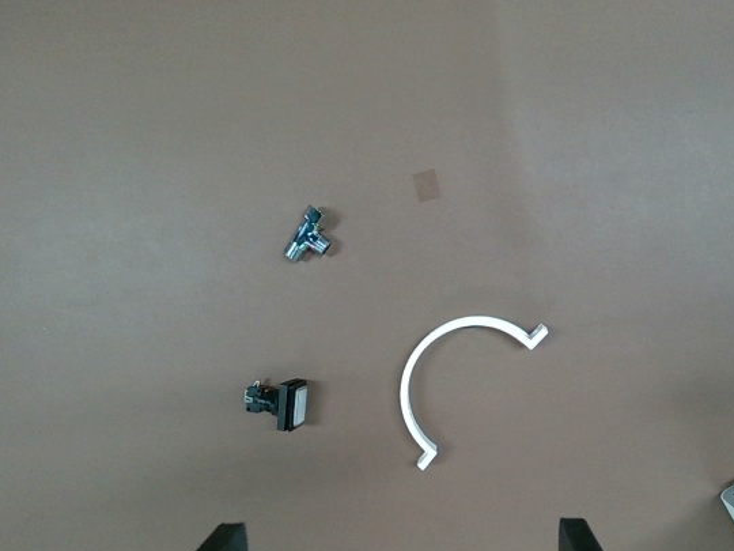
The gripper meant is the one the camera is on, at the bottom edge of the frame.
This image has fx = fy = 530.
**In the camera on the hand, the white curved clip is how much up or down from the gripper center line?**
4.1 cm up

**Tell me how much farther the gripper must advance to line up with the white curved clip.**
39.3 cm

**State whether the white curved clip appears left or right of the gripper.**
Right

